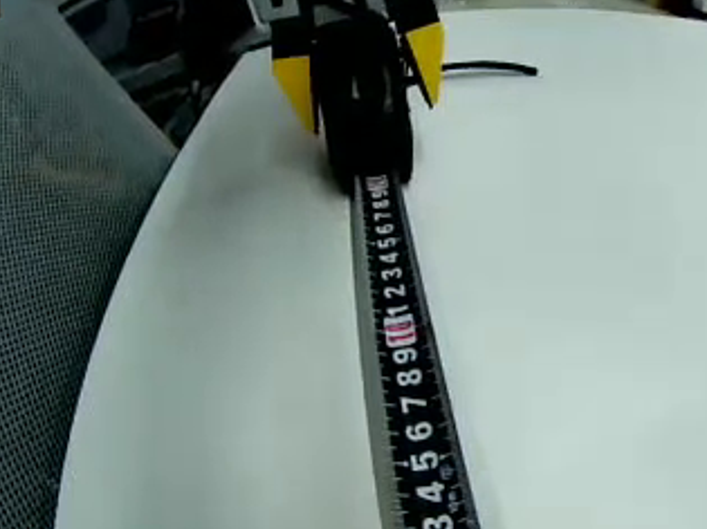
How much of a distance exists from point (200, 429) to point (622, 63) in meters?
0.445

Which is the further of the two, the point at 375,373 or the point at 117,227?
the point at 117,227

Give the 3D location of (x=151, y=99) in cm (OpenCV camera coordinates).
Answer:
(-64.9, -52.6, 133.7)

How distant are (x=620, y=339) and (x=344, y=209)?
152 millimetres

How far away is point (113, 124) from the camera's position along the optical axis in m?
0.324

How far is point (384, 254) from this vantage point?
0.650 ft

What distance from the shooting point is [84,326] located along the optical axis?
0.246 meters

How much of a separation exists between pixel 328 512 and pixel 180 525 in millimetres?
57

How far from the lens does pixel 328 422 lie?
16.1cm

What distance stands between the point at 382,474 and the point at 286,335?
7.8 centimetres

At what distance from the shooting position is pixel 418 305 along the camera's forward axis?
17.4 centimetres

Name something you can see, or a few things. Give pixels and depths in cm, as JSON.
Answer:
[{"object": "blade", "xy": [409, 393], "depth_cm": 14.6}]

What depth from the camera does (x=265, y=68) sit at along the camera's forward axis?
19.21 inches

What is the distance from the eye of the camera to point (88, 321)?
0.251 metres

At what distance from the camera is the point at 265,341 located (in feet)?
0.641

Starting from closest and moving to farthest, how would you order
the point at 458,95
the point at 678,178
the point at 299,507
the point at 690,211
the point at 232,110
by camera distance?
the point at 299,507 → the point at 690,211 → the point at 678,178 → the point at 458,95 → the point at 232,110

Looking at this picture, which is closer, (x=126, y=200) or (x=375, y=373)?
(x=375, y=373)

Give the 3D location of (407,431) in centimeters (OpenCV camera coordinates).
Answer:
(1.5, 5.0, 13.6)
